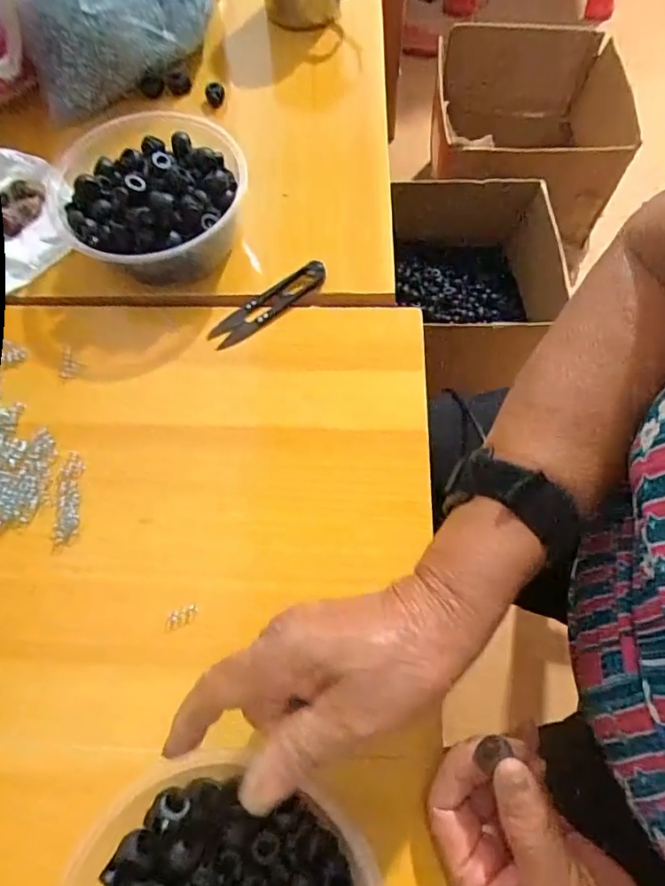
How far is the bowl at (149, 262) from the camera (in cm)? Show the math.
Edge pixels: (52, 187), (247, 187)
True size ~ 14.9 cm
Size in the image = 247 - 52 = 195 px
Focal length ~ 540 px
Depth = focal length * true size / size in the image = 540 * 14.9 / 195 = 41.3 cm
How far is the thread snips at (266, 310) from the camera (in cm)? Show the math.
Edge pixels: (208, 340), (322, 262)
True size ~ 10.4 cm
Size in the image = sqrt((322 - 208)**2 + (340 - 262)**2) = 138 px
Depth = focal length * true size / size in the image = 540 * 10.4 / 138 = 40.7 cm
